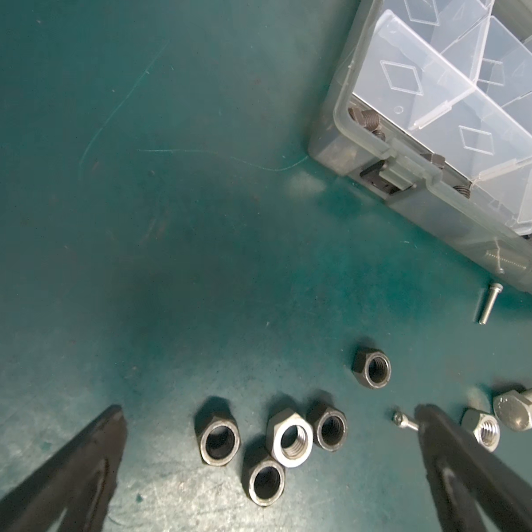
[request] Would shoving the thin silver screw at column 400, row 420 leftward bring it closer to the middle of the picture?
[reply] Yes
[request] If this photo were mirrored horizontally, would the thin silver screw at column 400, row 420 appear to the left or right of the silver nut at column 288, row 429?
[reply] Left
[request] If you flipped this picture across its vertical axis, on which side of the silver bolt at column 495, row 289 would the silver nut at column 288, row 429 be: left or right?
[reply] Right
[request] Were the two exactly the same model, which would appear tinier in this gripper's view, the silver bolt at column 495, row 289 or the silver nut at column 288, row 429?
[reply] The silver bolt
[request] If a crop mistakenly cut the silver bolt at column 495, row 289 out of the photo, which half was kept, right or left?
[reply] Left
